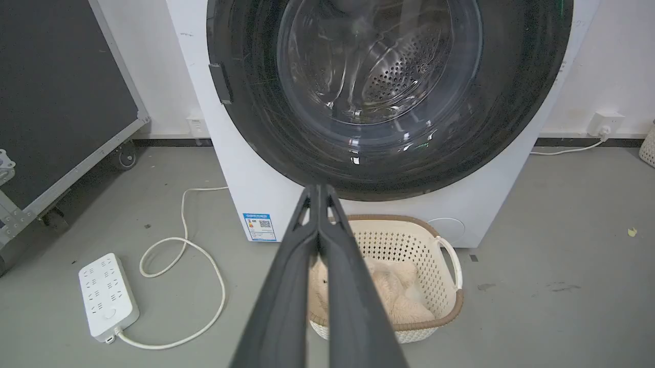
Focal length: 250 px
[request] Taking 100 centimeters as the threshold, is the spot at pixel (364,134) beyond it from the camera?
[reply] No
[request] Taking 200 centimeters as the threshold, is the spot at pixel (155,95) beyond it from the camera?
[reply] No
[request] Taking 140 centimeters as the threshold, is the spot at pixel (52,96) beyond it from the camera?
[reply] No
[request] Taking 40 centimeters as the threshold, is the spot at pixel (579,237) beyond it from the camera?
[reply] Yes
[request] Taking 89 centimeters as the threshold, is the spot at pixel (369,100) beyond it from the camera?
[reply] No
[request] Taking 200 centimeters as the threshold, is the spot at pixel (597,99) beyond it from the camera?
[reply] No
